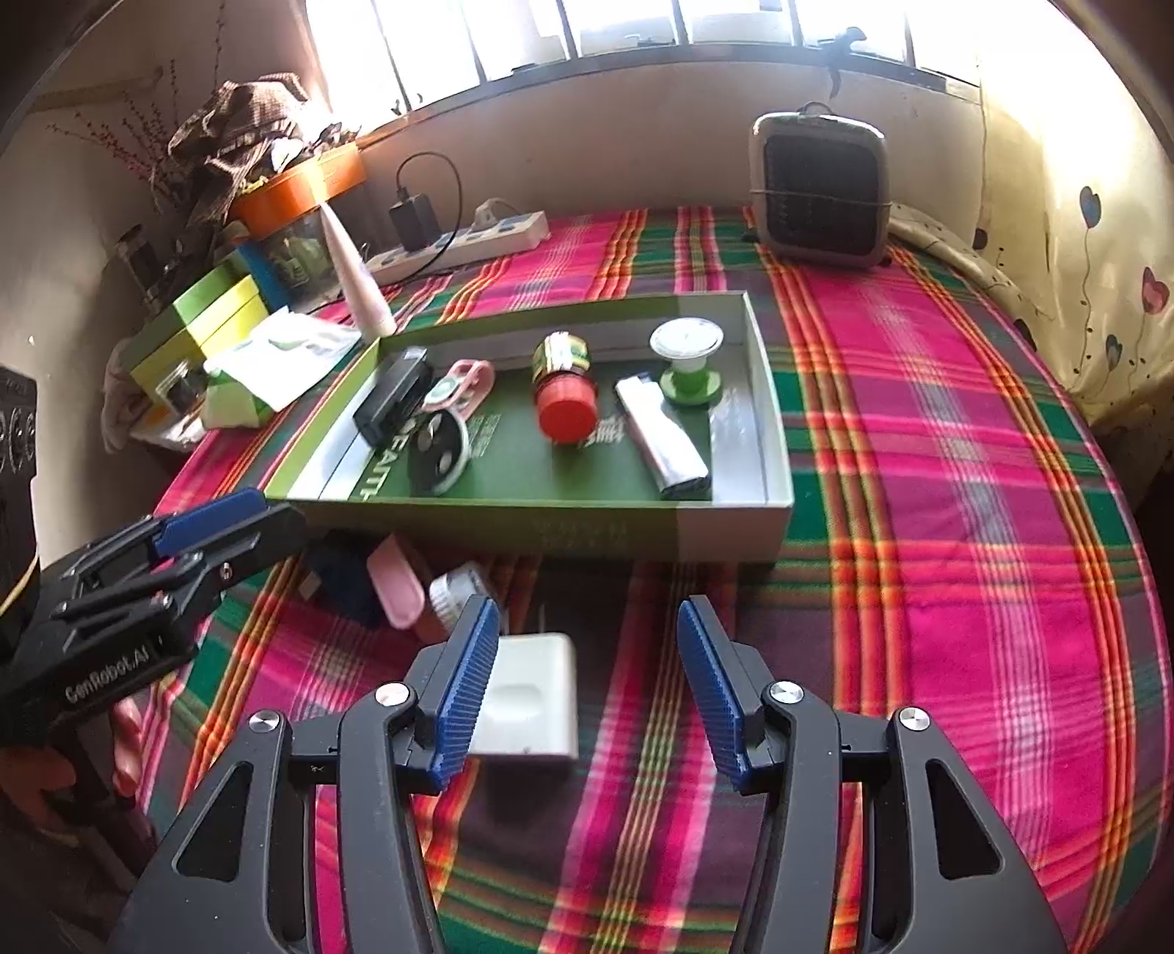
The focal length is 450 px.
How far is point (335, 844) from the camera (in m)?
0.111
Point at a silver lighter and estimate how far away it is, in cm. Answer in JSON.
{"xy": [674, 461], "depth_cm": 18.2}
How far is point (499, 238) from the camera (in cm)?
42.4
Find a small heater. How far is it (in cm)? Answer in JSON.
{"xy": [817, 166], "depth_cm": 24.5}
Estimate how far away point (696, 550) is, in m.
0.156
